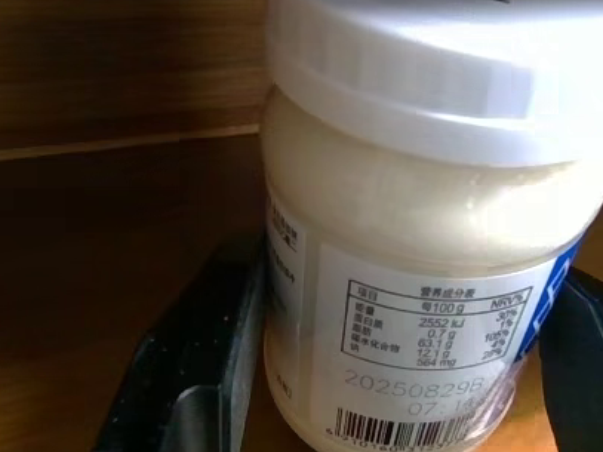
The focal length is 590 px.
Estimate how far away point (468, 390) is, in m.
0.09
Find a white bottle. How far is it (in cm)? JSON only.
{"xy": [462, 67], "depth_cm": 5.9}
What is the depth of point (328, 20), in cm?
6.2
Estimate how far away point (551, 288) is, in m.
0.09
